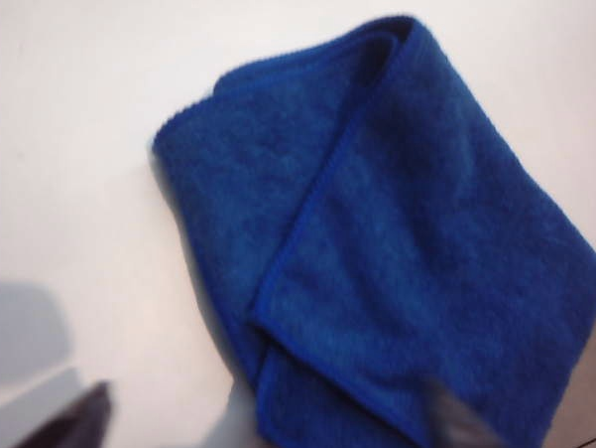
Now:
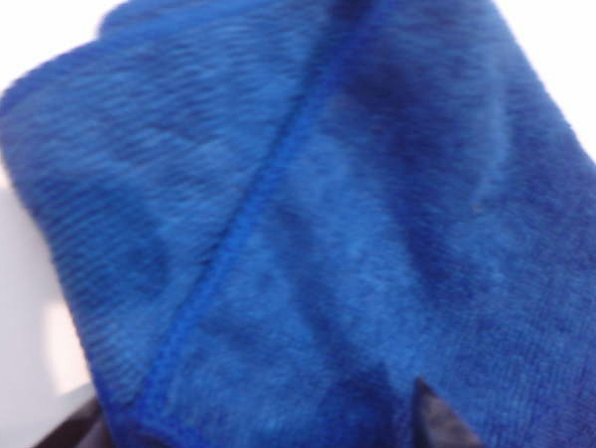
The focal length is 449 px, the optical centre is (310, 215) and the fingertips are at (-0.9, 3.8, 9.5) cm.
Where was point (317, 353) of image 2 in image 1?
[357, 297]
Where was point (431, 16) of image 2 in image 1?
[421, 80]
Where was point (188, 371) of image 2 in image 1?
[279, 298]
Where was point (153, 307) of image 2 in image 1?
[255, 257]
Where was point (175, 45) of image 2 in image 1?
[267, 96]
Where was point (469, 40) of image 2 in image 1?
[444, 95]
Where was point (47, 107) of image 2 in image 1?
[197, 129]
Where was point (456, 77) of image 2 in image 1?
[438, 119]
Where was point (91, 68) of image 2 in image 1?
[223, 107]
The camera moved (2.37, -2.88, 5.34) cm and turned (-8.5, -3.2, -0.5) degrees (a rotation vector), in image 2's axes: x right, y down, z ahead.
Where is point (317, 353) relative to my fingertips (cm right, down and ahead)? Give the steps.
In image 1: (357, 297)
Lens distortion: small
Without the rotation = (357, 297) rotated by (8.5, 3.2, 0.5) degrees = (381, 230)
Shift in y = 230 - 353 = -123 px
Pixels from centre = 230 - 215 = 15 px
Depth = (focal length × move down - pixels from centre × move ahead) / shift = (449 × (-2.88) - 15 × 5.34) / (-123) = (-1293.12 - 80.1) / (-123) = -1373.22 / (-123) = 11.2 cm
Right of the camera = (x - centre x) × depth / focal length = (317 - 310) × 11.2 / 449 = 0.2 cm
Down from the camera = (y - centre y) × depth / focal length = (353 - 215) × 11.2 / 449 = 3.4 cm
From the fingertips = (right, down, depth) - fingertips = (0.2, 3.4, 11.2) - (-0.9, 3.8, 9.5) = (1.1, -0.4, 1.7) cm
Would closing now pinch that exact spot? no
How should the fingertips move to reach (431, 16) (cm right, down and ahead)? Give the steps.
In image 1: (421, 80)
Lens distortion: small
Without the rotation = (421, 80) rotated by (8.5, 3.2, 0.5) degrees = (457, 2)
Shift in x = 457 - 431 = 26 px
Pixels from centre = 457 - 310 = 147 px
Depth = (focal length × move right - pixels from centre × move ahead) / shift = (449 × 2.37 - 147 × 5.34) / 26 = (1064.13 - 784.98) / 26 = 279.15 / 26 = 10.7 cm
Right of the camera = (x - centre x) × depth / focal length = (431 - 310) × 10.7 / 449 = 2.9 cm
Down from the camera = (y - centre y) × depth / focal length = (16 - 215) × 10.7 / 449 = -4.7 cm
From the fingertips = (right, down, depth) - fingertips = (2.9, -4.7, 10.7) - (-0.9, 3.8, 9.5) = (3.8, -8.5, 1.2) cm
Would closing now pinch that exact spot? no
